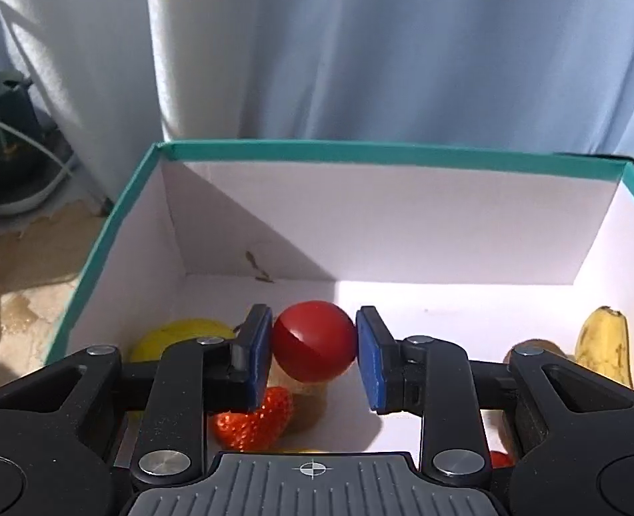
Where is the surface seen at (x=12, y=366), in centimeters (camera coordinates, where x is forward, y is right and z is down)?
(28.2, -20.0, 7.8)

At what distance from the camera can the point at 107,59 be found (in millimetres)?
339

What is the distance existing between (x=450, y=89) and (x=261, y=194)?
231mm

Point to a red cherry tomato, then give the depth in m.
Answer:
(313, 339), 0.141 m

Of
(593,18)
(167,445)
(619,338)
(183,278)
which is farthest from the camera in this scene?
(593,18)

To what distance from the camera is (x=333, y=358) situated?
0.141 meters

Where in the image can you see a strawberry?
(253, 421)

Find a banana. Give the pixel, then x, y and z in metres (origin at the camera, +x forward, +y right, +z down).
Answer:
[603,344], at (0.252, 0.165, 0.054)

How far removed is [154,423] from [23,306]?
0.305 meters

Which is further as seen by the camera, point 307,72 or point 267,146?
point 307,72

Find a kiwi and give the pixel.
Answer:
(551, 345)

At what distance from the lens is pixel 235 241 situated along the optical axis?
1.044 feet

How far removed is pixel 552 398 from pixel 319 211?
22.9cm

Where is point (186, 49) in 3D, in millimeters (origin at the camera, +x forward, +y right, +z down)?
(334, -96, -150)

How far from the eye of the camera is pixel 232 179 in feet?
0.928

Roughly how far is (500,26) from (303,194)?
248 mm

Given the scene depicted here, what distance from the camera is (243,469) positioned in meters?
0.064

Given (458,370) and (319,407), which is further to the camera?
(319,407)

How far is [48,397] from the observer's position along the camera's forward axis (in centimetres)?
8.0

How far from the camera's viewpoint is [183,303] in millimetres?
324

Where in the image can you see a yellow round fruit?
(177, 336)

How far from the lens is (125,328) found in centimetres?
23.8
